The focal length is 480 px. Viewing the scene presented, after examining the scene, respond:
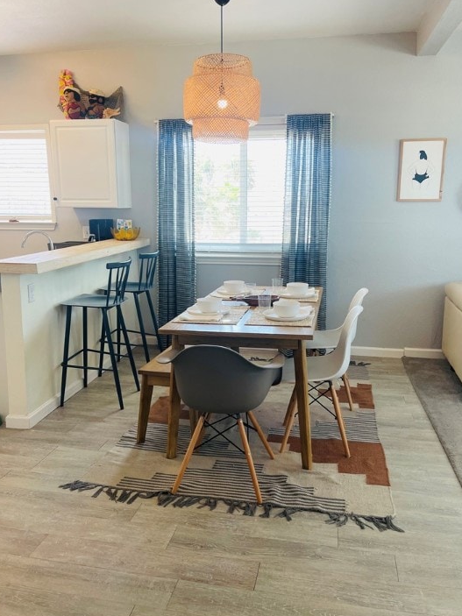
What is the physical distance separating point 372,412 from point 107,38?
12.3 ft

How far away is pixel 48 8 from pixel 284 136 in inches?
82.0

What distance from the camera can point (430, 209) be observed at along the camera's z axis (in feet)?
13.6

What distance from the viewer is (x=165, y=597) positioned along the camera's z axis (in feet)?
5.78

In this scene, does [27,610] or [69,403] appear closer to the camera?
[27,610]

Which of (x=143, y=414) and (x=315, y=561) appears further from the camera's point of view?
(x=143, y=414)

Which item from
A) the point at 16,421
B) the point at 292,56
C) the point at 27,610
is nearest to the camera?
the point at 27,610

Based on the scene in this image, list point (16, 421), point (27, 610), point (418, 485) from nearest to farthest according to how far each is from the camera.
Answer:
1. point (27, 610)
2. point (418, 485)
3. point (16, 421)

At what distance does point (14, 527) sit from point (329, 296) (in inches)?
124

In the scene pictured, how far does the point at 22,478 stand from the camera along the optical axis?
2.52m

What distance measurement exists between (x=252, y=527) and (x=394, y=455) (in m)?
1.03

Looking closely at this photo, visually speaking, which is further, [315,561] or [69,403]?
[69,403]

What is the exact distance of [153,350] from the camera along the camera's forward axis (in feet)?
15.4

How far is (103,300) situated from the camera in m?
3.37

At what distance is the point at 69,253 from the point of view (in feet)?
11.0

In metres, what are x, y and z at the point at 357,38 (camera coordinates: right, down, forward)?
(1.06, -2.26, 3.99)

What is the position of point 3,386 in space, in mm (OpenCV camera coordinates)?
(-1465, 508, 3100)

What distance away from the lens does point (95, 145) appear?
14.0ft

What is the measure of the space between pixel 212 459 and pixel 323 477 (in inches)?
23.8

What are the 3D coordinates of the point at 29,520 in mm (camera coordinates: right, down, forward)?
(-918, 965, 2198)

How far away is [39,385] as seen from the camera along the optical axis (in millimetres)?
3163

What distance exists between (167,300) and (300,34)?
2.60 m

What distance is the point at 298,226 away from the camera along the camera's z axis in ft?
14.0
